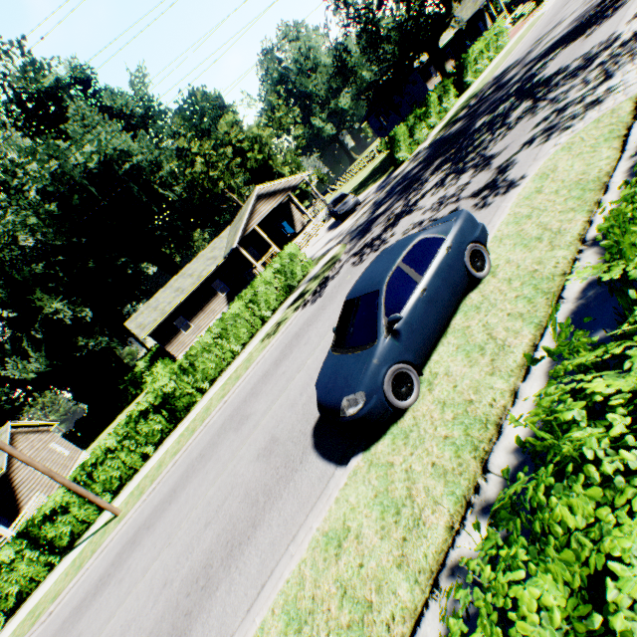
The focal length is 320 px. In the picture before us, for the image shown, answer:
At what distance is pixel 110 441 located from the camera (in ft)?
46.2

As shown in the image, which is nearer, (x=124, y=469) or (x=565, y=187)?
(x=565, y=187)

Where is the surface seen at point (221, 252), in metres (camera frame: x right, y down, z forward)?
(-9.83, -6.70, 32.25)

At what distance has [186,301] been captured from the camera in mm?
30062

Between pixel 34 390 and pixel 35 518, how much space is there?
35.4 meters

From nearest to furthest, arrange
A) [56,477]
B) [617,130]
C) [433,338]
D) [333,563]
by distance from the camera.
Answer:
[333,563] → [433,338] → [617,130] → [56,477]

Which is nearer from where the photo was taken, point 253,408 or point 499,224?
point 499,224

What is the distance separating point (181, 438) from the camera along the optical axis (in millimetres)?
13211

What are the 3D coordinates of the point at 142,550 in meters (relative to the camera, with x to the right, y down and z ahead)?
(-4.71, 6.23, 8.54)

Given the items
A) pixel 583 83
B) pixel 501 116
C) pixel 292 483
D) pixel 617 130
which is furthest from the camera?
pixel 501 116

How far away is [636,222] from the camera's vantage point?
7.80 ft

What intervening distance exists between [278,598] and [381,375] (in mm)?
3358

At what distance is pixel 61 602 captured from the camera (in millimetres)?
10062

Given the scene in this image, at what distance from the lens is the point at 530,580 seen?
1.36 meters

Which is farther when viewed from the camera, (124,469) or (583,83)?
(124,469)

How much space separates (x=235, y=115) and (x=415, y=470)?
59618mm

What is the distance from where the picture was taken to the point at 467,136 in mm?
15852

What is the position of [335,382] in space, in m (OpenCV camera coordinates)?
(0.30, 1.10, 5.48)

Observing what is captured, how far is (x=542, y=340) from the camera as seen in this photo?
14.1 feet

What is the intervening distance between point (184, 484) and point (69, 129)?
46.6m

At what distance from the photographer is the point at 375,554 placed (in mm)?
3812

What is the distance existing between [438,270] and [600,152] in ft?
14.6

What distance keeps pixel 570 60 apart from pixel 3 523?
37.7 metres
